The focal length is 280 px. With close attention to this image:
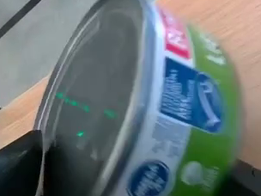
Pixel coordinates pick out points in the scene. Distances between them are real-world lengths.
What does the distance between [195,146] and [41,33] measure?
5.097 feet

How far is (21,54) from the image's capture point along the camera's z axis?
151.1 centimetres

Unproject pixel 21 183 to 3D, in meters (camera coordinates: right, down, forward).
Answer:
(-0.031, 0.025, 0.075)

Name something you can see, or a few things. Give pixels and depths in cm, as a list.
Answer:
- green-labelled tin (146, 120): 6.7 cm

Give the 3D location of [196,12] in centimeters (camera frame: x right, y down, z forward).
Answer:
(2.9, -3.9, 13.3)

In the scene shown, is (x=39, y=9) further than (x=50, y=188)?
Yes

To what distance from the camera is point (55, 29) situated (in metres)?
1.453

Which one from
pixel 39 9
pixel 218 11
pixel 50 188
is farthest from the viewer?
pixel 39 9

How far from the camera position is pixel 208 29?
0.425 ft

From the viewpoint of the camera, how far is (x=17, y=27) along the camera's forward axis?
158.4 centimetres

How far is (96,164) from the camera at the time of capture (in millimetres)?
74

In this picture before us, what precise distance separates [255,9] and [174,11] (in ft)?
0.108

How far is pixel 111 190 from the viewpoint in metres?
0.068

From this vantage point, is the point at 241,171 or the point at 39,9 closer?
the point at 241,171

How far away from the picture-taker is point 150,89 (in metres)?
0.068

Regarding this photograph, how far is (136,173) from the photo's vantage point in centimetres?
6.8

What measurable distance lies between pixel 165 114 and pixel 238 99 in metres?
0.026

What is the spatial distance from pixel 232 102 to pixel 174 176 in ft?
0.084
